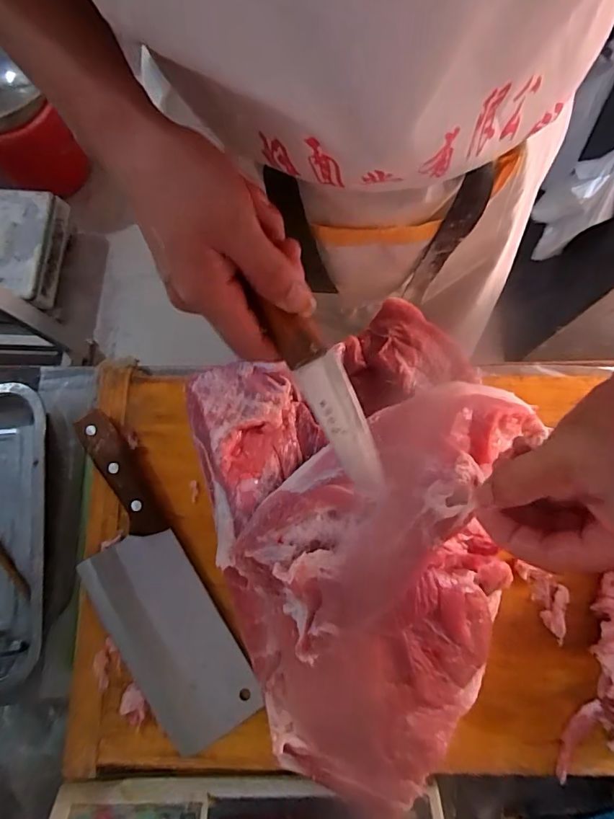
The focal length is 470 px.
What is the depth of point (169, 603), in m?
0.415
